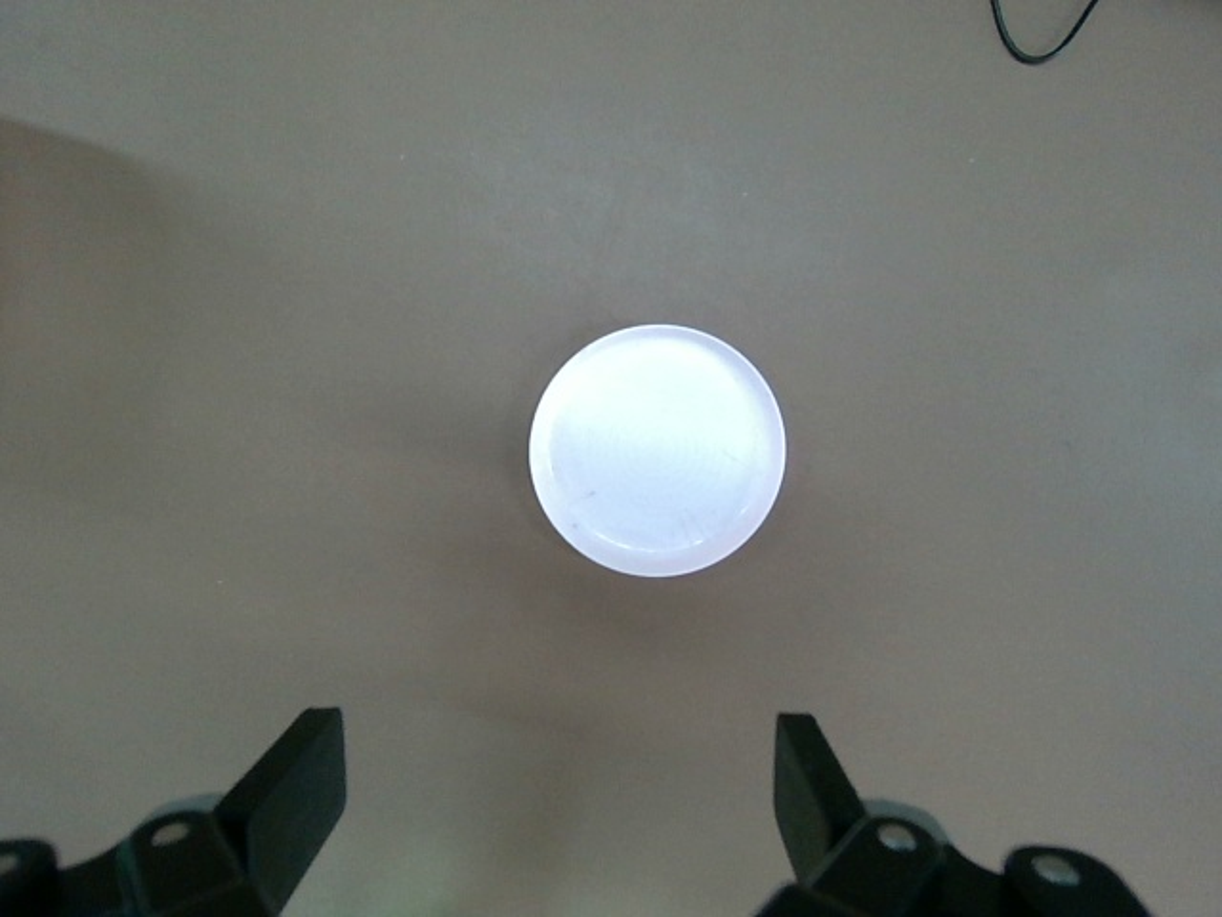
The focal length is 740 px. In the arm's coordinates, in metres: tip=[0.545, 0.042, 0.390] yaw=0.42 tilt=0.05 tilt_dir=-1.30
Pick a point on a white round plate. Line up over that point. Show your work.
White round plate: at (659, 430)
Going straight down, the gripper lands at: (599, 455)
Gap right in the image ≈ 0.044 m
Gap up in the image ≈ 0.018 m
Image right, in the arm's axes = (cos(yaw), sin(yaw)) = (cos(0.42), sin(0.42)) = (0.913, 0.408)
Image up, in the arm's axes = (-sin(yaw), cos(yaw)) = (-0.408, 0.913)
Move = gap right × image right + gap up × image up = 0.044 × (0.913, 0.408) + 0.018 × (-0.408, 0.913) = (0.033, 0.034) m
Target = tip + move = (0.545, 0.042) + (0.033, 0.034) = (0.578, 0.076) m
Distance to move = √(0.033² + 0.034²) = 0.047 m
Already lined up (within 0.02 m)? 0.047 ≥ 0.02, so no
